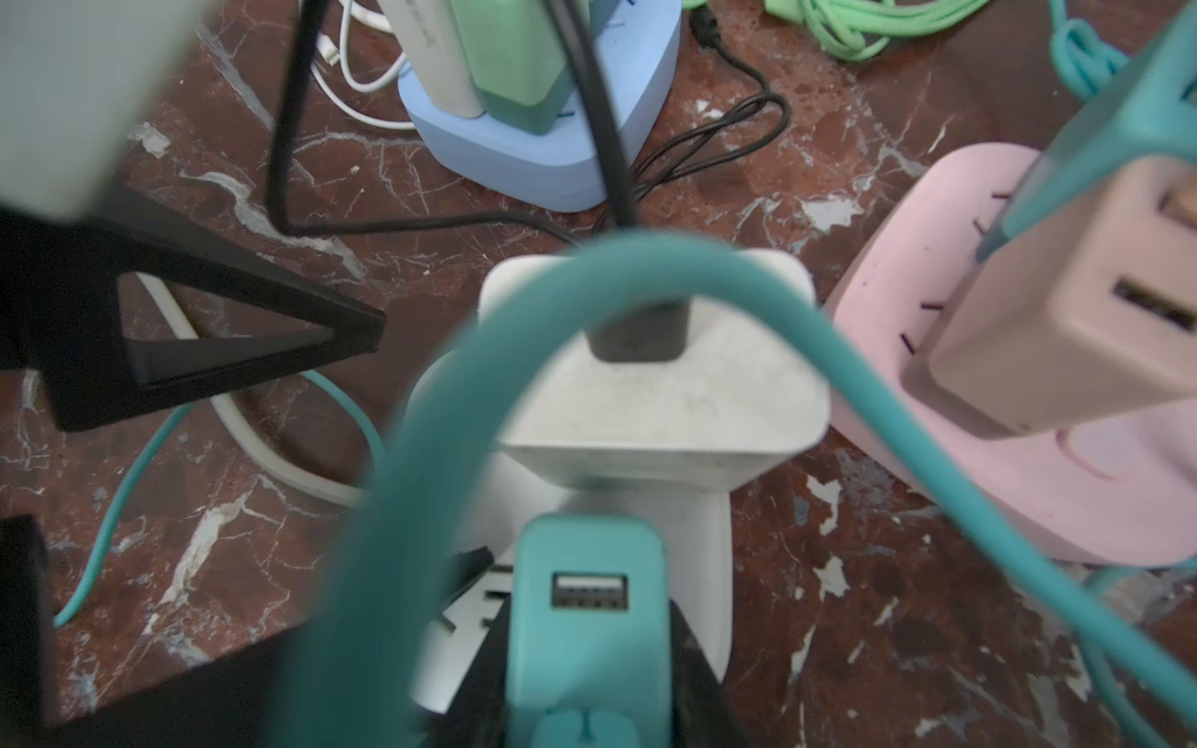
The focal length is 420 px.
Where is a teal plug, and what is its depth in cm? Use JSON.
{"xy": [586, 622], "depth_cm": 6.7}
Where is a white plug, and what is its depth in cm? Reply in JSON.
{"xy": [653, 401], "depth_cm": 6.4}
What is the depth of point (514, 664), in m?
0.066
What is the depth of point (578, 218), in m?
0.178
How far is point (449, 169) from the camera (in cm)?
19.4
